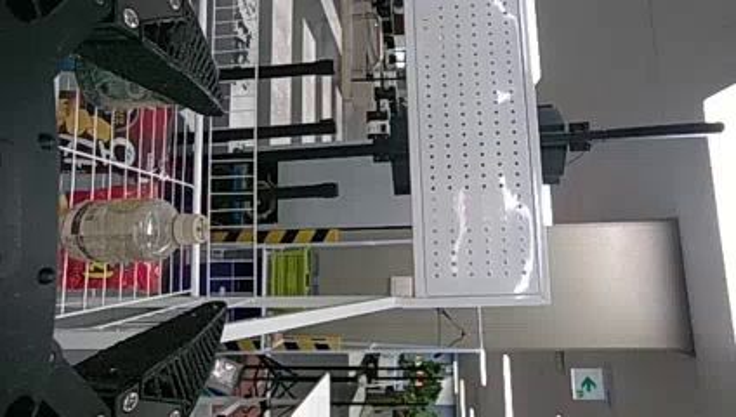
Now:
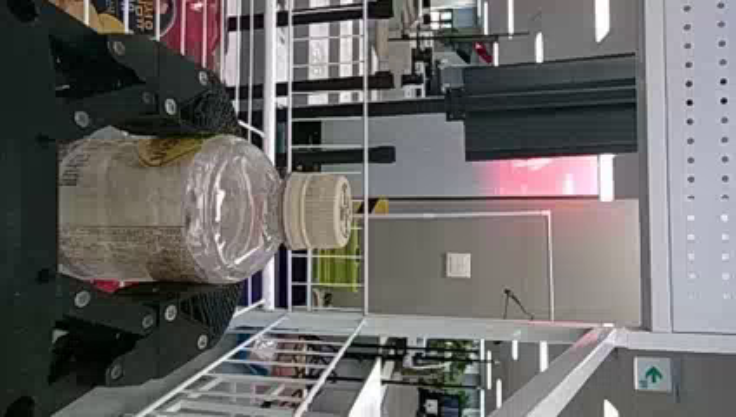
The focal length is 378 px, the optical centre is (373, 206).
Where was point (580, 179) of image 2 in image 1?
hidden
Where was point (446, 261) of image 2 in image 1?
[391, 283]
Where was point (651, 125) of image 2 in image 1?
[412, 180]
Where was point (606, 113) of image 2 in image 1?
hidden
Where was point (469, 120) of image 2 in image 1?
[396, 161]
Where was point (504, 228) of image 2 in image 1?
hidden
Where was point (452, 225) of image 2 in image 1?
[395, 251]
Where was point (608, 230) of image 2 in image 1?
hidden
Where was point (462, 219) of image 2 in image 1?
[404, 246]
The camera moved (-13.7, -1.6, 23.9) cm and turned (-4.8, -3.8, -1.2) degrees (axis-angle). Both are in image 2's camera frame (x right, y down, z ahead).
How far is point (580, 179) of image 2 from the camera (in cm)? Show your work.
Same point in image 1: hidden, so can't triangulate
Estimated depth ≈ 187.0 cm
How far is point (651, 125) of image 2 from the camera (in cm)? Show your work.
Same point in image 1: (412, 180)
Lens distortion: small
Without the rotation = (412, 180) rotated by (4.8, 3.8, 1.2) degrees = (439, 149)
Shift in x = 439 - 651 = -212 px
Pixels from centre = 439 - 373 = 66 px
Depth = (focal length * move right - pixels from centre * move ahead) / shift = (378 * (-13.7) - 66 * 23.9) / (-212) = (-5178.6 - 1577.4) / (-212) = -6756 / (-212) = 31.9 cm
